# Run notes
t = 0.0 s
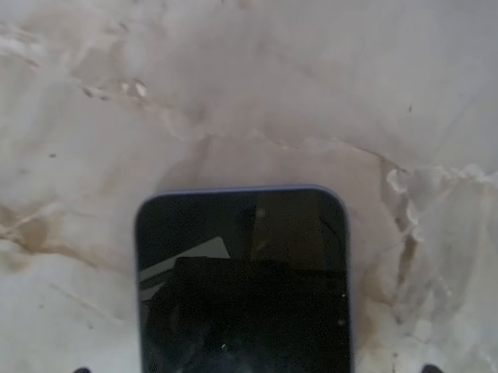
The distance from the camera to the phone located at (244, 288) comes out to 12 cm.
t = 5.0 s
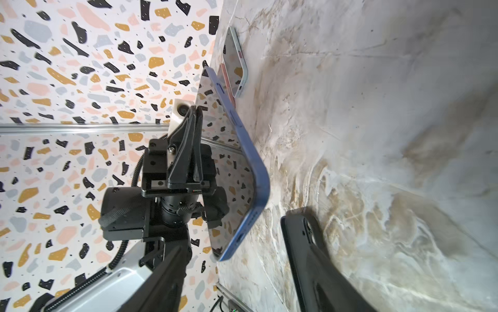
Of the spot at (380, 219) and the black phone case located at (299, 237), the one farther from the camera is the black phone case located at (299, 237).
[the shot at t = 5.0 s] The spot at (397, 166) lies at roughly 14 cm from the camera.
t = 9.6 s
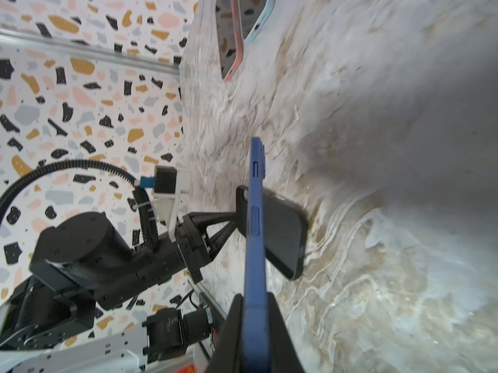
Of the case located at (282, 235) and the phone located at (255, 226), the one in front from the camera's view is the phone.
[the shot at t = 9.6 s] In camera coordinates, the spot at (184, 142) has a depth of 76 cm.
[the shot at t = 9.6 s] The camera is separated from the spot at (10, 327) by 23 cm.
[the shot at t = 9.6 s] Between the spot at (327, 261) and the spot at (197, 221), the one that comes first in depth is the spot at (327, 261).
